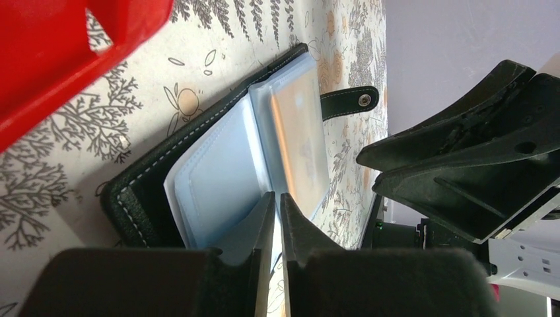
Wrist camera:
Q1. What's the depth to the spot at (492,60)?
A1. 519 millimetres, roughly.

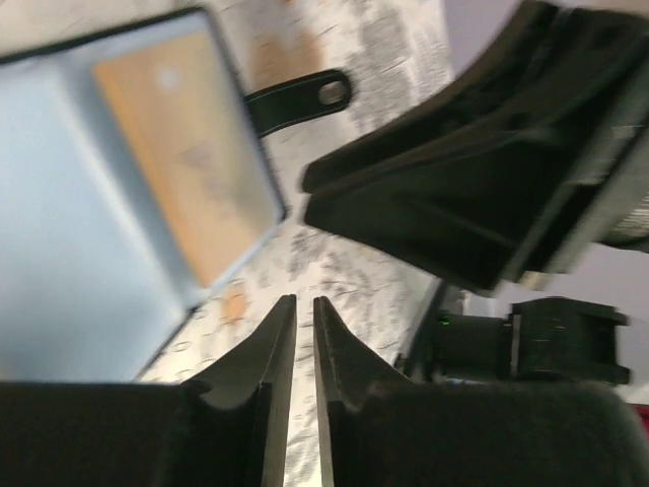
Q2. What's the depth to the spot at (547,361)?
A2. 349 millimetres, roughly.

